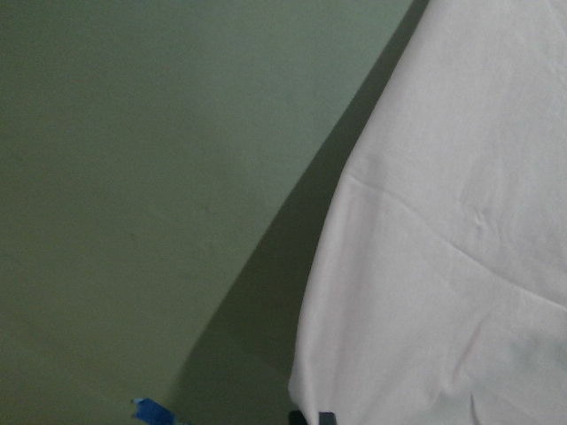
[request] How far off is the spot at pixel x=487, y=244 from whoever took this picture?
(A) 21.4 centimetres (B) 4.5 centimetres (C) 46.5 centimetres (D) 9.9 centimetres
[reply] A
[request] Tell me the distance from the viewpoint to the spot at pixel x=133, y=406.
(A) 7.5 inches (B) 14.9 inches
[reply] A
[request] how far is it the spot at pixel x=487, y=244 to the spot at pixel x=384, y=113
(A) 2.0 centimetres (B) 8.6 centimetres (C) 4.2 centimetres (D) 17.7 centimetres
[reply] B
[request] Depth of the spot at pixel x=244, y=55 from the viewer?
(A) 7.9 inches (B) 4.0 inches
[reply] A
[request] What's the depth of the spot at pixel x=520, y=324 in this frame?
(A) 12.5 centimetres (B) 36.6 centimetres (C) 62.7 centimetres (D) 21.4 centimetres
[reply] D
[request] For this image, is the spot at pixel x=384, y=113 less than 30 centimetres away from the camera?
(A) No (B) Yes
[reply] B
